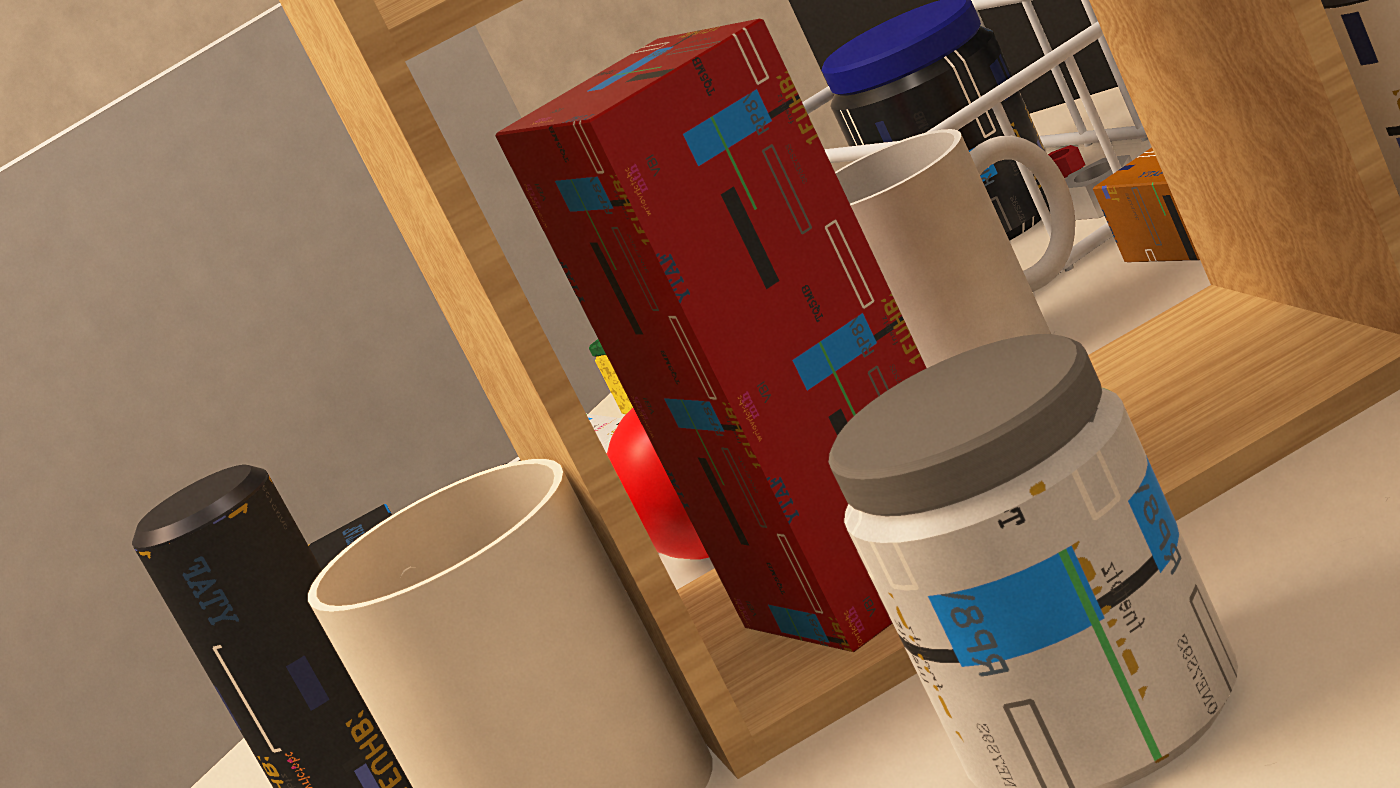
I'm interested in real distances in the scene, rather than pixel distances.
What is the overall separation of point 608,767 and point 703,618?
0.141 meters

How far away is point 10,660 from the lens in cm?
123.0

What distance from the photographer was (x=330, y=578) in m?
0.808

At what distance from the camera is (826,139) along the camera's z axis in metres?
4.728

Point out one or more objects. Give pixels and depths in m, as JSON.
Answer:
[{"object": "jar", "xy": [1033, 568], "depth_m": 0.657}]

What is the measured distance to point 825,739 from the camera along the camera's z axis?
2.606 ft

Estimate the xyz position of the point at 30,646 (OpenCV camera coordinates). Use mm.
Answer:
(-333, 126, 1241)

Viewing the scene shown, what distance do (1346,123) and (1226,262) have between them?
0.149 meters

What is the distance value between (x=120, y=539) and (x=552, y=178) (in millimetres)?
569

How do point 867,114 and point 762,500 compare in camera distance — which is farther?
point 867,114

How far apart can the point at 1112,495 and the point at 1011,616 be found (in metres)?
0.042

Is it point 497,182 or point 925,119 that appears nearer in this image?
point 925,119

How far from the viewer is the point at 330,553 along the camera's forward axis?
997 millimetres

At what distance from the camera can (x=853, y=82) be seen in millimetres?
1190

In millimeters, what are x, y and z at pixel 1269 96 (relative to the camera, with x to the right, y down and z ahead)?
(195, -102, 853)

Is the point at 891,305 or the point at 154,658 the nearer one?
the point at 891,305

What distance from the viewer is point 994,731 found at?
68.1 centimetres

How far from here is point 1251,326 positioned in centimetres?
92.5
